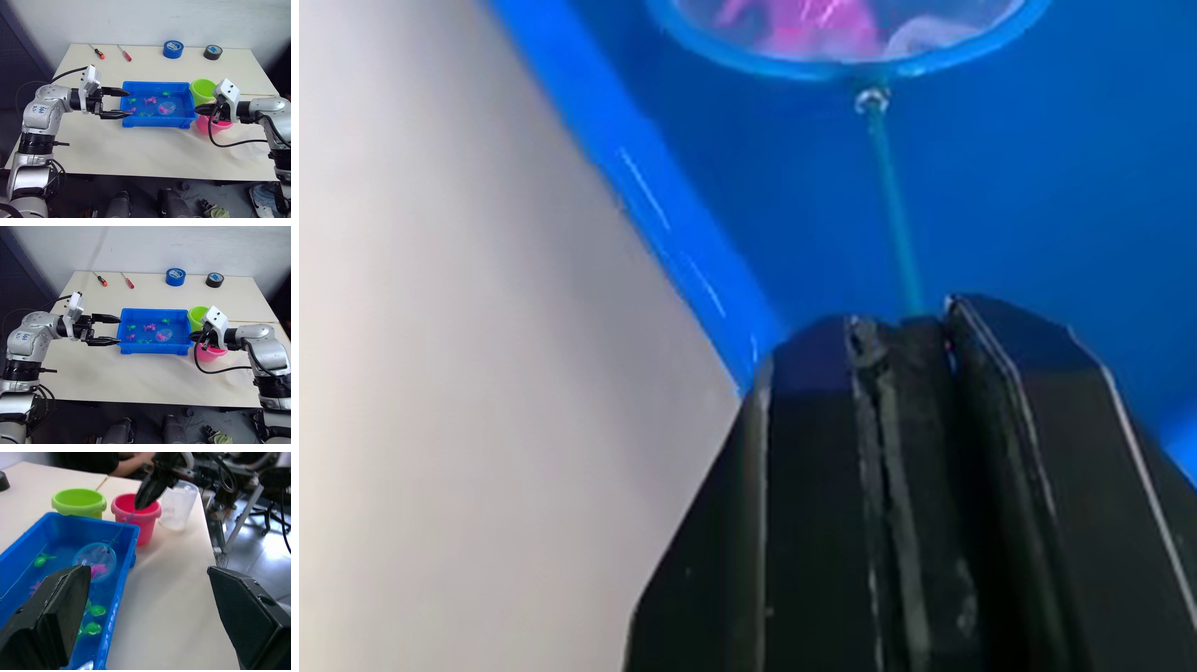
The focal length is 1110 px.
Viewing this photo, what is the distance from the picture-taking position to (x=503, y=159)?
0.23m

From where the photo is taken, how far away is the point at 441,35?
0.24 metres

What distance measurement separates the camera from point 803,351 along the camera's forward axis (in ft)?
0.26

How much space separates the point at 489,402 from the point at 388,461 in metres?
0.02

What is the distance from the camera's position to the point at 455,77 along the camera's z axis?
23.4 centimetres

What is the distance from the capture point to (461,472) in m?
0.21

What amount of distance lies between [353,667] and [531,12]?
11.7 centimetres

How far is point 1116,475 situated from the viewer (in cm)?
6.5

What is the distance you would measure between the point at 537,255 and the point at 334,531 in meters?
0.06

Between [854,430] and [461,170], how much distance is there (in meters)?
0.18

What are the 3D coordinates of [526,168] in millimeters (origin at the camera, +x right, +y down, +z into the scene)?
(-45, -34, 228)

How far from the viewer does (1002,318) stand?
0.262 ft

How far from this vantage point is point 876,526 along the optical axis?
0.210 ft

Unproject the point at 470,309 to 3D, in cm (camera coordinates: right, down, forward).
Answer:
(-5.4, -0.6, 22.1)

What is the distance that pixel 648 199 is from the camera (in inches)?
6.52

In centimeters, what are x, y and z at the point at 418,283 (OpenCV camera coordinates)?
(-6.4, -1.1, 22.3)

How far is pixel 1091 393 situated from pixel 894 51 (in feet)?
0.45
